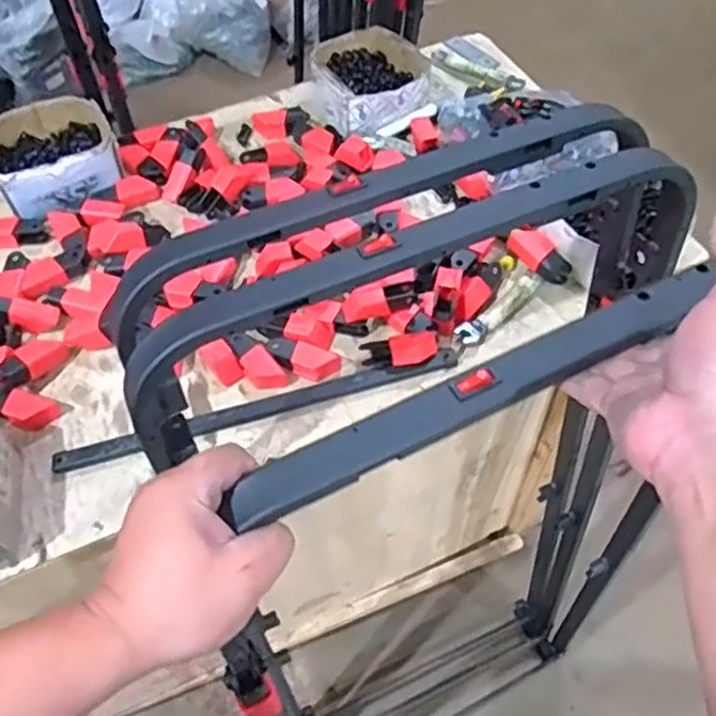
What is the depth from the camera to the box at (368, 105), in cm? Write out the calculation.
Opposite edges: (309, 69), (430, 69)
Actual size parallel to the image plane ≈ 18.3 cm
Size in the image = 430 - 309 = 121 px
Focal length ≈ 720 px
Depth = focal length * actual size / size in the image = 720 * 18.3 / 121 = 108.9 cm
